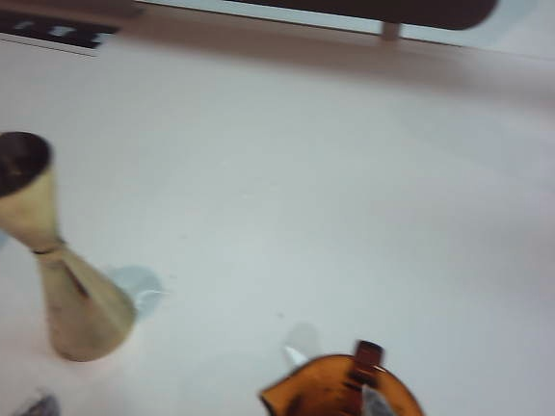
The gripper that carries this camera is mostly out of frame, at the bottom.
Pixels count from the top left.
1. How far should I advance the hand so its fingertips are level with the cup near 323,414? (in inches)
about 2.3 inches
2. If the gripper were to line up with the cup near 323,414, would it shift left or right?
right
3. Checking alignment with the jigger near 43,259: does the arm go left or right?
left
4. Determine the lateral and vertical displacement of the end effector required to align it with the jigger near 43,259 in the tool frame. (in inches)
left 3.8 inches; down 1.7 inches
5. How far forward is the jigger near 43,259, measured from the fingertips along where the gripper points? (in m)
about 0.113 meters
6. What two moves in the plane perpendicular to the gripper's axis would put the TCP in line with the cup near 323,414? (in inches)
right 1.5 inches; down 3.3 inches
